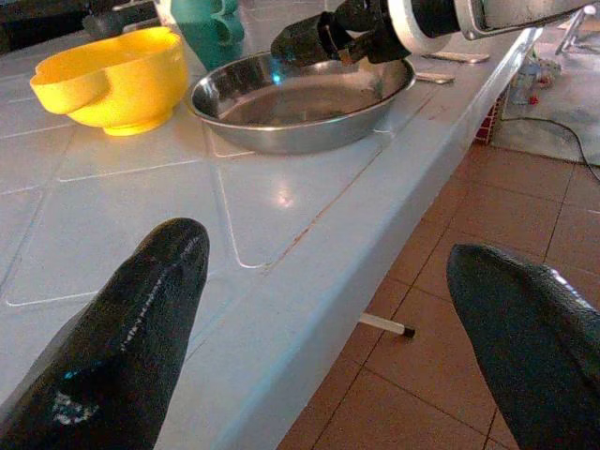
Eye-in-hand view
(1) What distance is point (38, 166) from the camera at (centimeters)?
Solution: 28.9 cm.
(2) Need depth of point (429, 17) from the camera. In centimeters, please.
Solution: 22.2 cm.
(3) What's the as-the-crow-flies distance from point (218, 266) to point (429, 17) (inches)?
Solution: 7.4 in.
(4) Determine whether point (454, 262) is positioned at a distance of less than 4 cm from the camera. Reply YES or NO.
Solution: NO.
